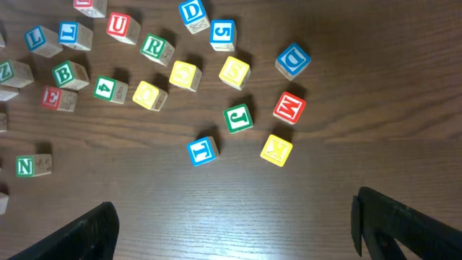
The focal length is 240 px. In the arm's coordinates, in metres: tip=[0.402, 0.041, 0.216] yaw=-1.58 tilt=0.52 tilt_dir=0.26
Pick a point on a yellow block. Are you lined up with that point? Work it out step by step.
Yellow block: at (278, 147)
Where the gripper would land: (253, 166)
Offset right in the picture ≈ 0.031 m
Offset up in the picture ≈ 0.025 m
Picture right, in the arm's axes = (cos(yaw), sin(yaw)) = (cos(-1.58), sin(-1.58)) = (-0.009, -1.000)
Picture up, in the arm's axes = (-sin(yaw), cos(yaw)) = (1.000, -0.009)
Move = offset right × picture right + offset up × picture up = 0.031 × (-0.009, -1.000) + 0.025 × (1.000, -0.009) = (0.025, -0.031) m
Goal = tip + move = (0.402, 0.041) + (0.025, -0.031) = (0.427, 0.010) m
Length of the move = √(0.025² + (-0.031)²) = 0.040 m
Lined up (within 0.02 m)? 0.040 ≥ 0.02, so no
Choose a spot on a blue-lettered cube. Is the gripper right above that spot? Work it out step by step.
Blue-lettered cube: at (203, 150)
Where the gripper would land: (253, 166)
Offset right in the picture ≈ -0.062 m
Offset up in the picture ≈ 0.021 m
Picture right, in the arm's axes = (cos(yaw), sin(yaw)) = (cos(-1.58), sin(-1.58)) = (-0.009, -1.000)
Picture up, in the arm's axes = (-sin(yaw), cos(yaw)) = (1.000, -0.009)
Move = offset right × picture right + offset up × picture up = -0.062 × (-0.009, -1.000) + 0.021 × (1.000, -0.009) = (0.022, 0.062) m
Goal = tip + move = (0.402, 0.041) + (0.022, 0.062) = (0.424, 0.103) m
Length of the move = √(0.022² + 0.062²) = 0.066 m
Lined up (within 0.02 m)? 0.066 ≥ 0.02, so no
